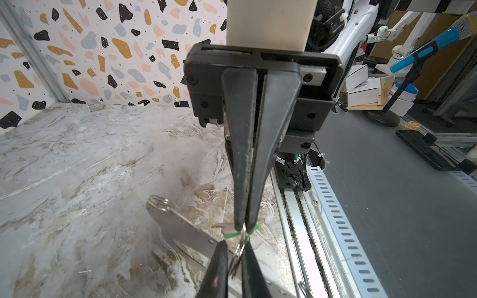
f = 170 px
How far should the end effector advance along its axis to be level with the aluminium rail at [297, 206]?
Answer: About 19.8 cm.
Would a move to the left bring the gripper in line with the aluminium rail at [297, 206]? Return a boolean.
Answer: False
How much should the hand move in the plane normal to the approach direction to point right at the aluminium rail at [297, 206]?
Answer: 12.6 cm to the right, 15.4 cm down.
